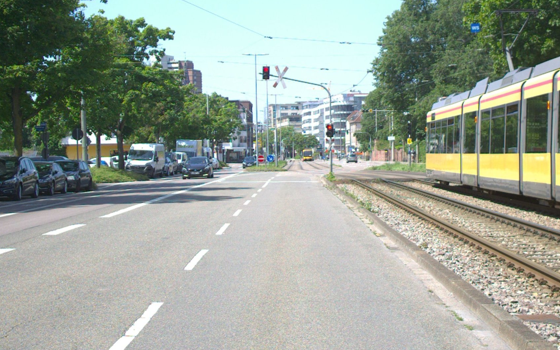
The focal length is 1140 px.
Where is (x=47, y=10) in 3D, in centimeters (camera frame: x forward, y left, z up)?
(4561, 933, 657)

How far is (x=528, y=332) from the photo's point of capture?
8749 millimetres

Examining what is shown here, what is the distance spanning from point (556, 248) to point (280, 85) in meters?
46.9

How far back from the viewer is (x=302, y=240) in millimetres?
19032

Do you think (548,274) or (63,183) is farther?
(63,183)

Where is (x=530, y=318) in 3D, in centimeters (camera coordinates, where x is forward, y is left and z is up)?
(1003, -221, -126)

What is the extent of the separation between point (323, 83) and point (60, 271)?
50543 millimetres

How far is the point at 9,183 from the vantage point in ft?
135

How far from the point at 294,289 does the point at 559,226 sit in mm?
11369

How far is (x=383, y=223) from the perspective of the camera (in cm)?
2288

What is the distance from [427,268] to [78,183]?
37.5m

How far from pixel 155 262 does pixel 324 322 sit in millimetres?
5746

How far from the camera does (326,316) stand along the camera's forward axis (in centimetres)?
1042

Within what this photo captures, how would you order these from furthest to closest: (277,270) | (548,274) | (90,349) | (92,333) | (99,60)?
(99,60)
(277,270)
(548,274)
(92,333)
(90,349)

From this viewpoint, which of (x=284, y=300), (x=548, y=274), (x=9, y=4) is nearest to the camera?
(x=284, y=300)

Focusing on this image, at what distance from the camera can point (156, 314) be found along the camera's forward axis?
34.8 ft

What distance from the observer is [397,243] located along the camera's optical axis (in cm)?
1871

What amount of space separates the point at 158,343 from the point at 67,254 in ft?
25.8

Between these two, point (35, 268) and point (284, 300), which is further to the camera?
point (35, 268)

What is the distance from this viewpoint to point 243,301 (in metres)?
11.3

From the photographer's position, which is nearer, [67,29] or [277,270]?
[277,270]

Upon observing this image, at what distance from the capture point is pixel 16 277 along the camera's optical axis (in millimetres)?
13481

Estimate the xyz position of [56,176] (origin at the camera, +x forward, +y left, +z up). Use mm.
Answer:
(46801, 9216, -55)
